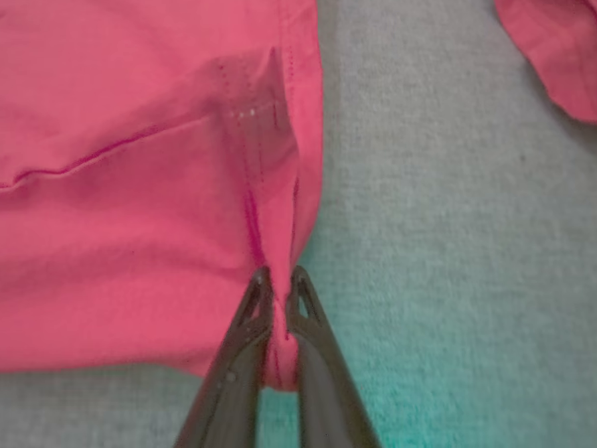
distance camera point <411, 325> 10.9cm from the camera.
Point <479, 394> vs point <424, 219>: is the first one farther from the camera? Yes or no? no
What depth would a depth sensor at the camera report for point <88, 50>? I'd estimate 15.7cm.
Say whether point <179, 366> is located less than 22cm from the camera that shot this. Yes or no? yes
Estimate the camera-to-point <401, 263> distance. Somewhere near 11.7cm.
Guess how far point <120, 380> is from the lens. Close to 9.9cm.
